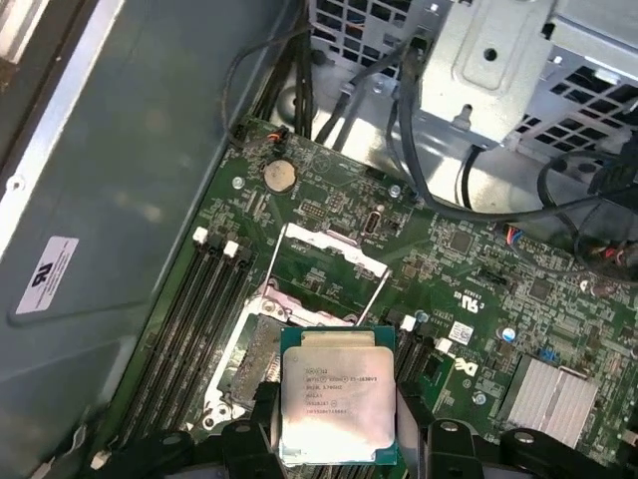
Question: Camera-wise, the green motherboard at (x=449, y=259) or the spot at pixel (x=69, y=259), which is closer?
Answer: the spot at pixel (x=69, y=259)

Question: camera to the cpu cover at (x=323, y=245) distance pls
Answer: 25.3 cm

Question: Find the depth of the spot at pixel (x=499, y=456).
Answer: 10.5 cm

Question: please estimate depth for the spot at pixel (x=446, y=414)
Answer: 24.6 cm

